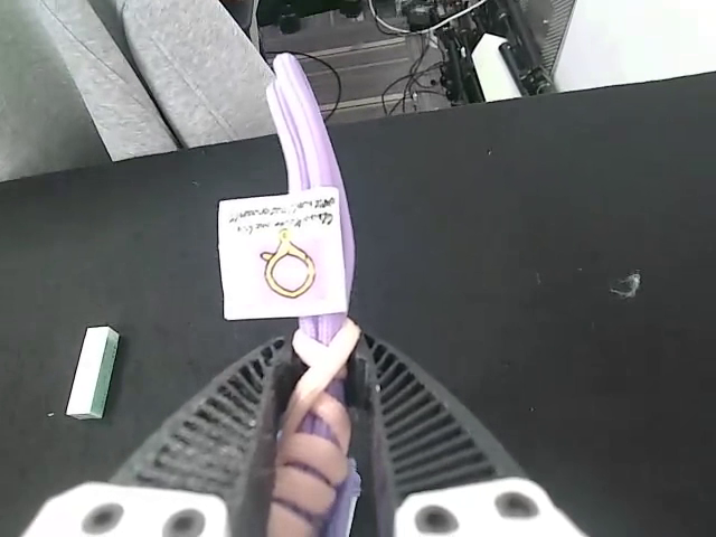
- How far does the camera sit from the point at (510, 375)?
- 316 mm
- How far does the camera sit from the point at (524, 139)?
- 389 mm
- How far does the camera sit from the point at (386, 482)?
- 87 mm
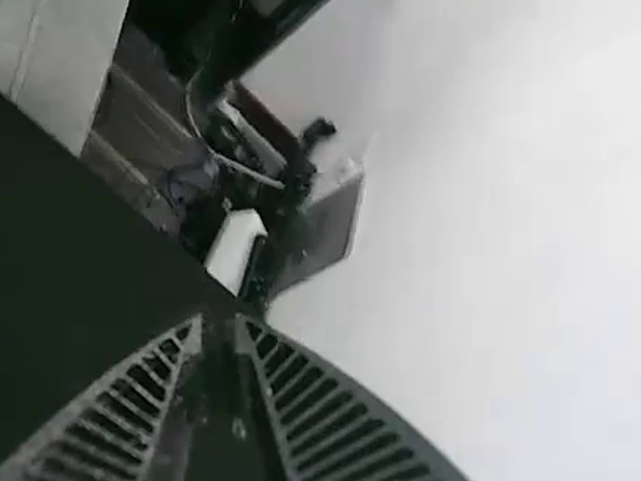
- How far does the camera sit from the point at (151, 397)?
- 102 mm
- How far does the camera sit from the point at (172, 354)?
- 115 mm
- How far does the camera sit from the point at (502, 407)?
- 568 mm
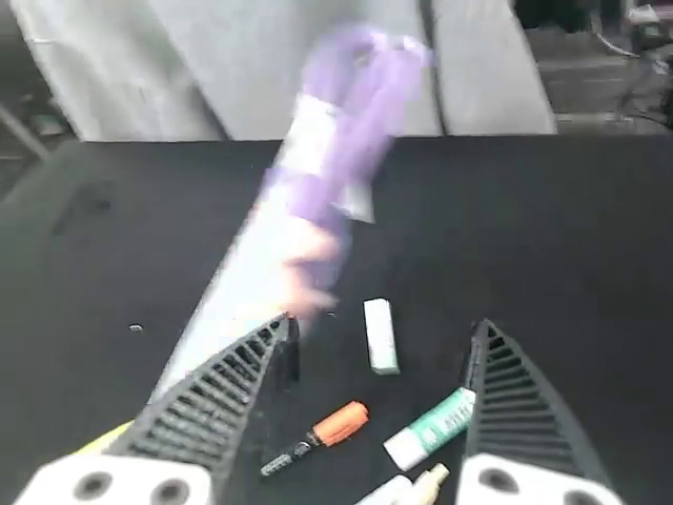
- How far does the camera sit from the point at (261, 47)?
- 538 mm
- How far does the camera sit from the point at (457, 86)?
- 530 mm
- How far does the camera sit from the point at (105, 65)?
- 608 mm
